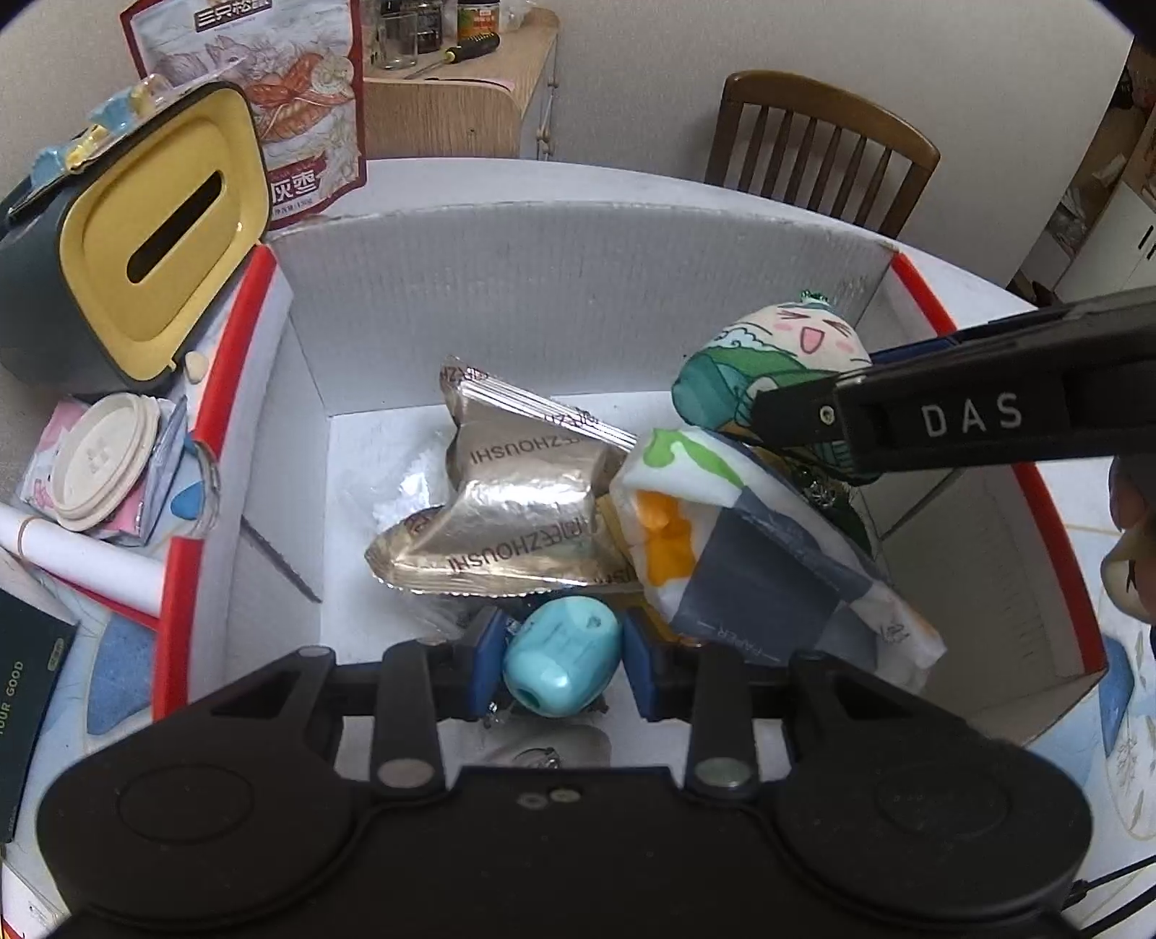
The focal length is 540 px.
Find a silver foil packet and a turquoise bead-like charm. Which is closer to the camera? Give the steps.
Silver foil packet: at (532, 464), depth ≈ 17.3 cm
Turquoise bead-like charm: at (563, 654), depth ≈ 13.1 cm
Comparison: 13.1 < 17.3
Closer: turquoise bead-like charm
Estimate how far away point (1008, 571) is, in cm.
15.5
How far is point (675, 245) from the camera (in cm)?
19.6
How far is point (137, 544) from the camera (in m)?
0.199
